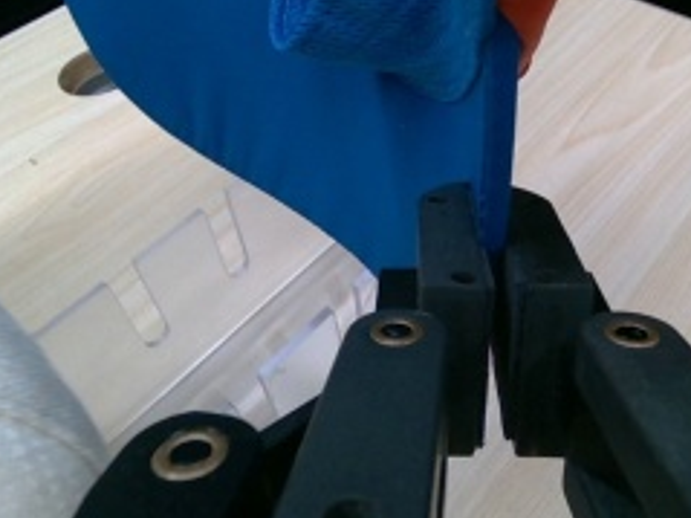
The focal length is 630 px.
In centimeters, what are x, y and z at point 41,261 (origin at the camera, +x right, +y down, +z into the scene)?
(-14.0, 0.1, 31.7)

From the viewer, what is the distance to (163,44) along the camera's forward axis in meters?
0.19

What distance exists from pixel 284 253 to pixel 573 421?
0.722ft

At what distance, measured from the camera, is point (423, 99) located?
0.13 metres

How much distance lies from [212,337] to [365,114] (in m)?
0.15

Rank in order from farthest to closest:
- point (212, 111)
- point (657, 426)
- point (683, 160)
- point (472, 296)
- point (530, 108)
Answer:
point (530, 108)
point (683, 160)
point (212, 111)
point (472, 296)
point (657, 426)

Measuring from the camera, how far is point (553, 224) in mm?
97

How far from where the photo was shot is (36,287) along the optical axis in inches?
12.15

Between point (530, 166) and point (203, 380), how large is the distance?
183mm

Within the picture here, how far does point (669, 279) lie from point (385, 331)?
0.23 meters

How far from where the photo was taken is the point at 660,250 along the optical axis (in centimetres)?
26.7

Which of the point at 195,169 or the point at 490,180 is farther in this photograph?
the point at 195,169

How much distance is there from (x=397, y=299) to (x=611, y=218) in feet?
0.73

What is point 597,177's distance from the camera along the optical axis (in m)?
0.30

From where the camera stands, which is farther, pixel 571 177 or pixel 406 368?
pixel 571 177

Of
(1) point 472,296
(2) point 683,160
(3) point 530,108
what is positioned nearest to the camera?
(1) point 472,296

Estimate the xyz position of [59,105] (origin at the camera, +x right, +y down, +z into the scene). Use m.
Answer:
(-0.164, -0.089, 0.389)

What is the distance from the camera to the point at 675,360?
0.07 m

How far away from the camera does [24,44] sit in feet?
1.42

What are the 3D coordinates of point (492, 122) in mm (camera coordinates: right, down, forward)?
(21, -20, 88)

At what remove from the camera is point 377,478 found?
5.5 centimetres

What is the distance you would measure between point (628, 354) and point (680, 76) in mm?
329
